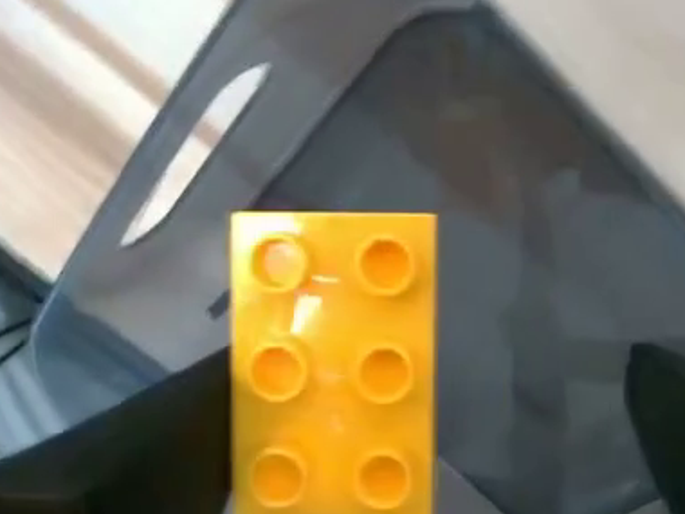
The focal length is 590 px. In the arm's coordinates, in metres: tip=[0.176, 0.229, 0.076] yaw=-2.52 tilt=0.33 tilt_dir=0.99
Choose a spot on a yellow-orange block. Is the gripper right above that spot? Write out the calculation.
Yellow-orange block: at (336, 392)
Going straight down, the gripper lands at: (444, 370)
Gap right in the picture ≈ -0.012 m
Gap up in the picture ≈ 0.010 m (measured in the arm's xy plane; from this camera angle, the point appears below the landing spot)
Picture right, in the arm's axes = (cos(yaw), sin(yaw)) = (cos(-2.52), sin(-2.52)) = (-0.813, -0.582)
Picture up, in the arm's axes = (-sin(yaw), cos(yaw)) = (0.582, -0.813)
Move = gap right × picture right + gap up × picture up = -0.012 × (-0.813, -0.582) + 0.010 × (0.582, -0.813) = (0.016, -0.001) m
Target = tip + move = (0.176, 0.229) + (0.016, -0.001) = (0.192, 0.228) m
Distance to move = √(0.016² + (-0.001)²) = 0.016 m
Lined up (within 0.02 m)? 0.016 < 0.02, so yes
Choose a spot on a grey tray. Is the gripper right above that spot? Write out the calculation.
Grey tray: at (561, 339)
Going straight down, the gripper lands at: (444, 370)
Gap right in the picture ≈ 0.023 m
Gap up in the picture ≈ -0.046 m (measured in the arm's xy plane; from this camera angle, the point appears above the landing spot)
Picture right, in the arm's axes = (cos(yaw), sin(yaw)) = (cos(-2.52), sin(-2.52)) = (-0.813, -0.582)
Picture up, in the arm's axes = (-sin(yaw), cos(yaw)) = (0.582, -0.813)
Move = gap right × picture right + gap up × picture up = 0.023 × (-0.813, -0.582) + (-0.046) × (0.582, -0.813) = (-0.045, 0.024) m
Target = tip + move = (0.176, 0.229) + (-0.045, 0.024) = (0.131, 0.253) m
Distance to move = √((-0.045)² + 0.024²) = 0.051 m
Lined up (within 0.02 m)? 0.051 ≥ 0.02, so no
